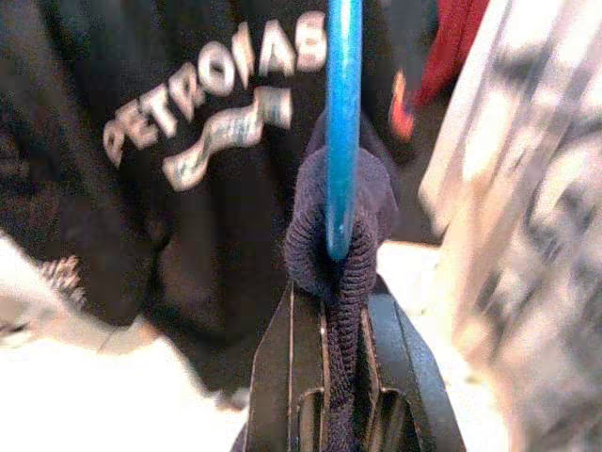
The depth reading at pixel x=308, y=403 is 0.063 m.
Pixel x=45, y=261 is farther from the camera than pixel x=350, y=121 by 0.260 m.
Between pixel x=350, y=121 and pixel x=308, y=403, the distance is 0.047 m.
